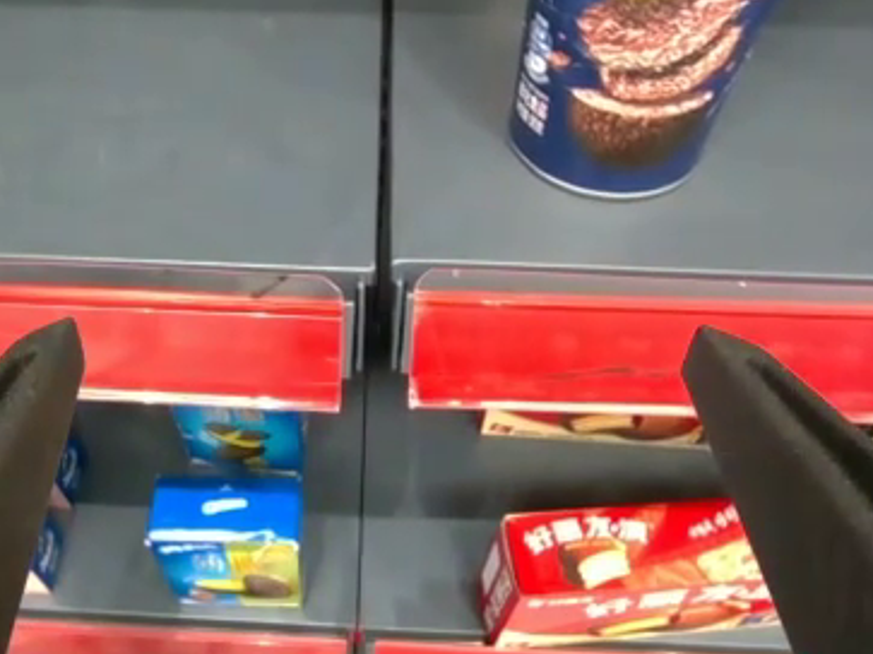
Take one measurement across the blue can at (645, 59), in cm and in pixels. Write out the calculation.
Physical size ~ 6.4 cm
Opposite edges: (521, 40), (735, 74)
Apparent size = sqrt((735 - 521)**2 + (74 - 40)**2) = 217 px
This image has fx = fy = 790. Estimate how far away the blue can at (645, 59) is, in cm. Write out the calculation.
Depth = focal length * physical size / apparent size = 790 * 6.4 / 217 = 23.3 cm
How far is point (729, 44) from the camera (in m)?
0.222
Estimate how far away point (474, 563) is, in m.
0.610
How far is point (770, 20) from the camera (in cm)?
31.9
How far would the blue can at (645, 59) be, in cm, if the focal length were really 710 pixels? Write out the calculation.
Depth = focal length * physical size / apparent size = 710 * 6.4 / 217 = 20.9 cm
